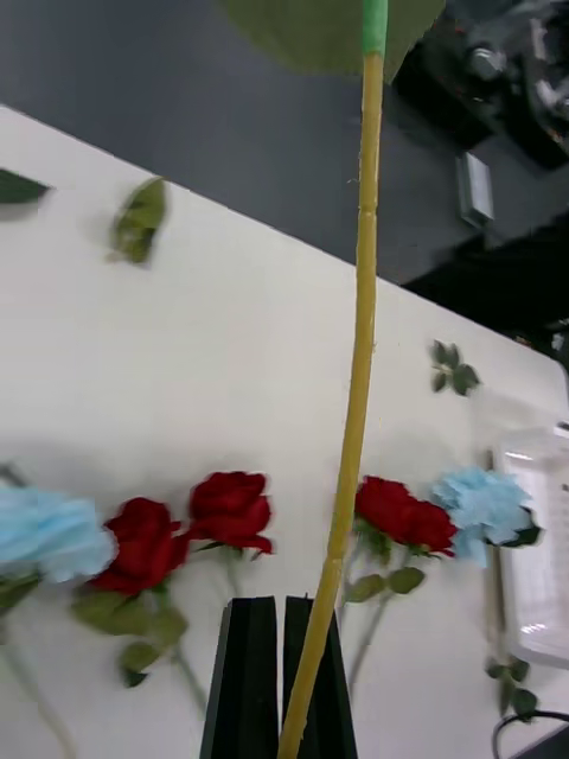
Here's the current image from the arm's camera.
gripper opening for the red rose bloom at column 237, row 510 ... 7.8 cm
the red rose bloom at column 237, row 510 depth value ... 43.3 cm
